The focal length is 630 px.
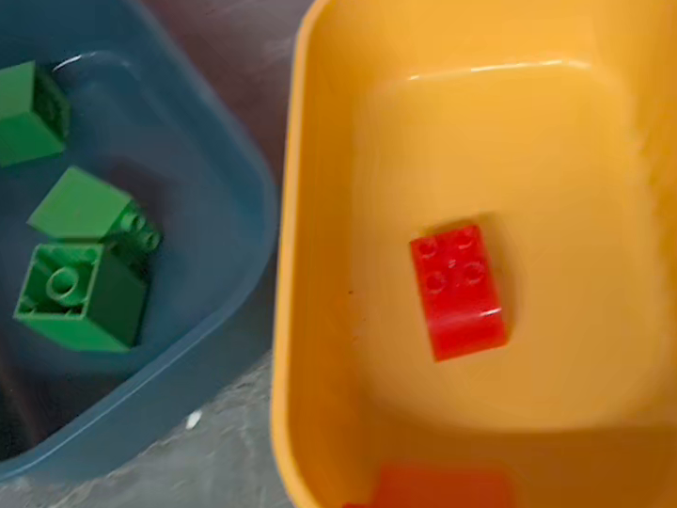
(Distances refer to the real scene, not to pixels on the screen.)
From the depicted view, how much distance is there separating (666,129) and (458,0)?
4.34 inches

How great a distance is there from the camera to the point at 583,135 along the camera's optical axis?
30.3 cm

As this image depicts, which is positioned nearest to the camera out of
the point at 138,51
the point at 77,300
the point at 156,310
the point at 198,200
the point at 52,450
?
the point at 52,450

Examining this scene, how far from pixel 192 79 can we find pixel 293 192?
0.07 m

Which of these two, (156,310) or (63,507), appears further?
(156,310)

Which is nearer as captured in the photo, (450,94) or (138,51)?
(450,94)

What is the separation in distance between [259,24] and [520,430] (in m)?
0.26

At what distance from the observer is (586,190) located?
0.29 meters

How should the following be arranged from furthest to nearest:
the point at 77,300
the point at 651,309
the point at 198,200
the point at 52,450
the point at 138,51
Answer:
the point at 138,51 > the point at 198,200 > the point at 77,300 > the point at 651,309 > the point at 52,450

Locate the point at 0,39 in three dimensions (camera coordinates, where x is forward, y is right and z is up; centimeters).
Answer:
(37.2, -17.9, 10.6)

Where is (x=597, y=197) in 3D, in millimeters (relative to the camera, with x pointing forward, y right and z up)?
(287, 121, 24)

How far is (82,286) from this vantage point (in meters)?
0.28

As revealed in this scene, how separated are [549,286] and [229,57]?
220mm

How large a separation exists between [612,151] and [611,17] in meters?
0.06

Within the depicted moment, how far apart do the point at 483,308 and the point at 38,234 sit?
0.23 metres

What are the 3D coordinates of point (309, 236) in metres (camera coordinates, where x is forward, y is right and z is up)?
(0.252, -0.010, 0.006)

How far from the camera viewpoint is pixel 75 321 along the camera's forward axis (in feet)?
0.89

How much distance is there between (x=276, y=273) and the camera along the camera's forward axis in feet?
0.80

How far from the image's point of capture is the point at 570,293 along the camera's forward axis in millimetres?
269

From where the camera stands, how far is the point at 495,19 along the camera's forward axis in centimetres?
31.0

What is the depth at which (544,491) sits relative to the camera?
235 mm

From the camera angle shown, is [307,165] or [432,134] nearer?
[307,165]

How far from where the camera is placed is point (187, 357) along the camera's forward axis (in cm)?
23.0
